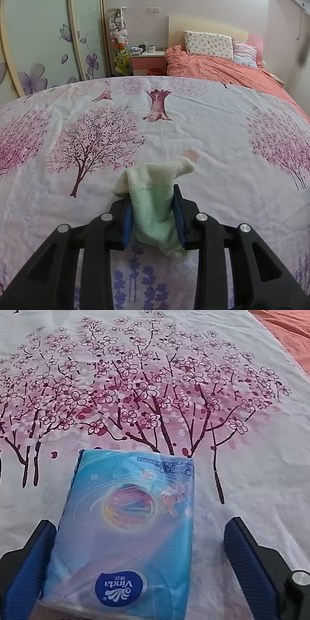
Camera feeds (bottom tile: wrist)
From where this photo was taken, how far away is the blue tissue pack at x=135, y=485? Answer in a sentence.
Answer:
The distance between the lens and the blue tissue pack at x=135, y=485 is 108 mm.
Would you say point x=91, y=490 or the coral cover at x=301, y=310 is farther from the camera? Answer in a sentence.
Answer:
Of the two, point x=91, y=490 and the coral cover at x=301, y=310, the farther is the coral cover at x=301, y=310.
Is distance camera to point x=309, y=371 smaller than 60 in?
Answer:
yes
